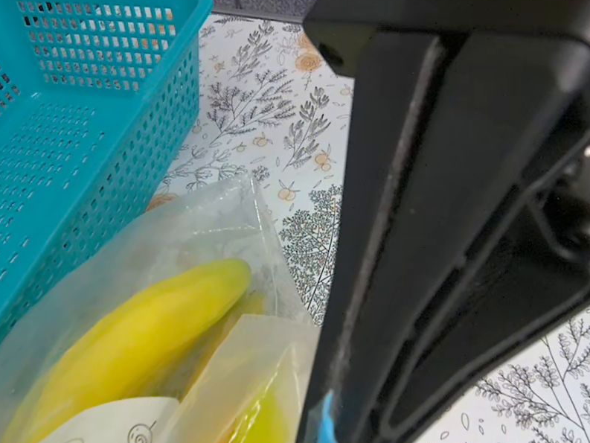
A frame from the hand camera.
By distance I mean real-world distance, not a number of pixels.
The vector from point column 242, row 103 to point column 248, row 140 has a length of 5.2 centimetres.
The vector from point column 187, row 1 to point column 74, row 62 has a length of 15.3 centimetres.
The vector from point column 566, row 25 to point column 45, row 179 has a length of 47.1 centimetres.
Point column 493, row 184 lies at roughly 7.5 centimetres from the camera.
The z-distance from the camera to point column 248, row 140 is 46.4 centimetres.
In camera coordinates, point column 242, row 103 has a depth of 49.7 centimetres.
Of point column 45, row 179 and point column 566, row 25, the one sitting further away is point column 45, row 179.
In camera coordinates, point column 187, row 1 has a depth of 43.2 centimetres.
